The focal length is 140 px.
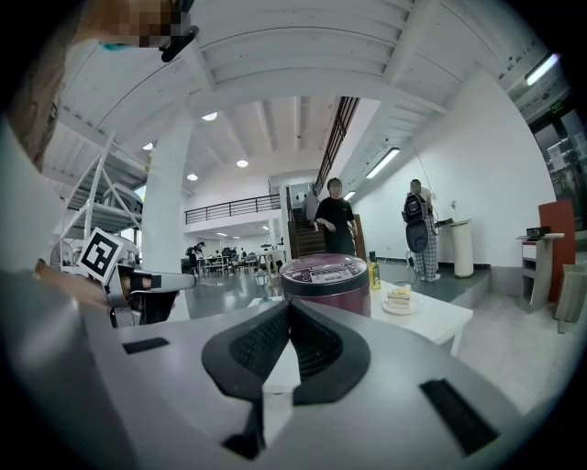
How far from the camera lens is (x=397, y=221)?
2.950m

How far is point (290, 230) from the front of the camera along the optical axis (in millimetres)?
2717

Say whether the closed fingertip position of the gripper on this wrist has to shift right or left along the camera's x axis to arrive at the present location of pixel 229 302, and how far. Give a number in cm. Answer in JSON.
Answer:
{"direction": "left", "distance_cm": 111.6}

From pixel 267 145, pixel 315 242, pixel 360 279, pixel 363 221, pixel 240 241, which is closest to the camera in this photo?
pixel 360 279

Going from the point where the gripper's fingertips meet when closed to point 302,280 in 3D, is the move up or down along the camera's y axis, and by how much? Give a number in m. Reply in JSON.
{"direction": "down", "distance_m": 0.054}

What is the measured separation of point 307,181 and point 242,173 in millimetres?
3883

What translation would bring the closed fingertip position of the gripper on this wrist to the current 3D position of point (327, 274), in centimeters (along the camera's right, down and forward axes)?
(8.4, 4.1, 19.6)

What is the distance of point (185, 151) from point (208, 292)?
292.9cm

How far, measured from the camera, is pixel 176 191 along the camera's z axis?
3.276ft

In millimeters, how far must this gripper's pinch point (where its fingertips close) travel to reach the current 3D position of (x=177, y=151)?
1639

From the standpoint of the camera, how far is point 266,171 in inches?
287.63

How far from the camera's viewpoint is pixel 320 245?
3836 mm

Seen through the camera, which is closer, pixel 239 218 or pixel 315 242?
pixel 315 242

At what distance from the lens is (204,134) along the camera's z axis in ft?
15.460

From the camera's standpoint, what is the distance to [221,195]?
7211 millimetres

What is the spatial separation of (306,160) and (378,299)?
804.6 centimetres

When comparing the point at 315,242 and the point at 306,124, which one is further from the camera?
the point at 306,124

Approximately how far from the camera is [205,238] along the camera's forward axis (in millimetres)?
7467

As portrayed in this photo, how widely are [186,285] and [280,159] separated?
8295mm

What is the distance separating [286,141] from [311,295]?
26.456ft

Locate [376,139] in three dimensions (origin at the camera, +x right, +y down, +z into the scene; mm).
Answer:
(1604, -1798, 2158)

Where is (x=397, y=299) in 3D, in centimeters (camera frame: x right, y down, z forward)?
(38.4, 24.9, 41.2)

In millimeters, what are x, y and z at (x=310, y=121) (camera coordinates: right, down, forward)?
(753, -5038, 5281)

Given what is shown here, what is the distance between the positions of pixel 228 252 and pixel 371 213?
223.20 inches

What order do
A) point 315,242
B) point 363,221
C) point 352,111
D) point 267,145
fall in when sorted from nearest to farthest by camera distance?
point 352,111 < point 315,242 < point 363,221 < point 267,145

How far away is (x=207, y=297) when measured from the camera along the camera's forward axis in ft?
7.889
